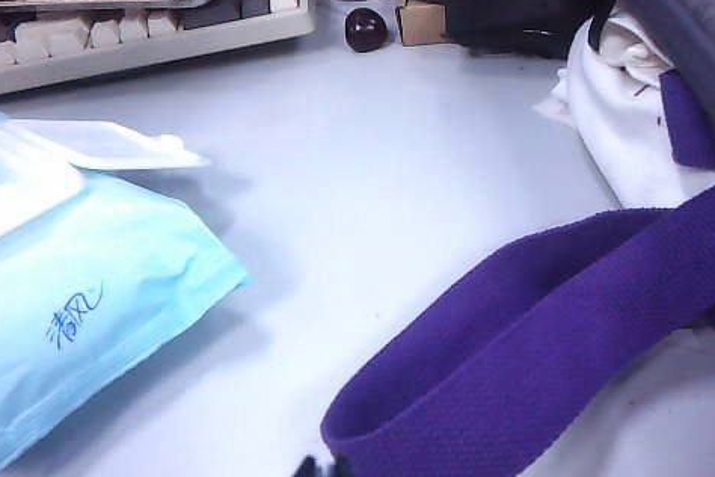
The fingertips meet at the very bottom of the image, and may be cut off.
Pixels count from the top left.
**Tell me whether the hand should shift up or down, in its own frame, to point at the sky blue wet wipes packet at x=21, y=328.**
It's down.

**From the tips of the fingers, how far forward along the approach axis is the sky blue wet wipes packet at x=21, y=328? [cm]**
11.4 cm more.

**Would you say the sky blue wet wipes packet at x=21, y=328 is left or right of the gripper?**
Going by the photo, left.

